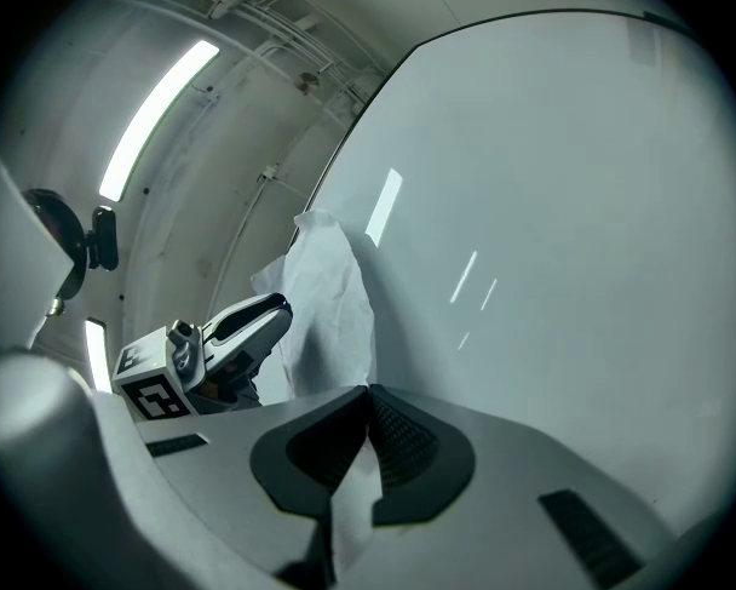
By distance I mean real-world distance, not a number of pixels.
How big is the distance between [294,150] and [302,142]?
0.10 metres

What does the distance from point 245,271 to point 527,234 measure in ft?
6.00

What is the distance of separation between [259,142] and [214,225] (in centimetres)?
83.5

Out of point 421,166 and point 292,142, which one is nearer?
point 421,166

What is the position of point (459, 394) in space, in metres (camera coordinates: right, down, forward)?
(0.058, 0.063, 0.100)

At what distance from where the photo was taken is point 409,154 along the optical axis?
0.18 m

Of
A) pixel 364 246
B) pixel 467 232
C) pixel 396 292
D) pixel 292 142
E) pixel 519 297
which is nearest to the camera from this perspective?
pixel 519 297

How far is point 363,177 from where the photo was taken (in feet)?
0.75

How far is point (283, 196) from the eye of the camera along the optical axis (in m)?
1.36

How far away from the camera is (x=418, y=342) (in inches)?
5.07

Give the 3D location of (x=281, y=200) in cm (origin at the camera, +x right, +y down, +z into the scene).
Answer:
(-73.1, -79.7, 136.9)

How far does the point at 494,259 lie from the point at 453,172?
9.1cm

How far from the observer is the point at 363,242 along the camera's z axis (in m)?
0.19

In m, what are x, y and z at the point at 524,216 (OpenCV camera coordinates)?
(0.101, -0.052, 0.091)

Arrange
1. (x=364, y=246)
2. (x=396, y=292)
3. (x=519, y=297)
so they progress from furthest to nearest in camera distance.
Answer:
(x=364, y=246), (x=396, y=292), (x=519, y=297)

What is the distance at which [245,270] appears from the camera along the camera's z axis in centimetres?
145.8

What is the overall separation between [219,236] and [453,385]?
199.9cm

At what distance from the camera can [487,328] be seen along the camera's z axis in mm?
98

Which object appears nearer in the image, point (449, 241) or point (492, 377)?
point (492, 377)

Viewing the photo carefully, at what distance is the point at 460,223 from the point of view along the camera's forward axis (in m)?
0.12

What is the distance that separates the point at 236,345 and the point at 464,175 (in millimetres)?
250

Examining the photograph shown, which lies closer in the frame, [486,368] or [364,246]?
[486,368]

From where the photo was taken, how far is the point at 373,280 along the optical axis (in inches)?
6.69
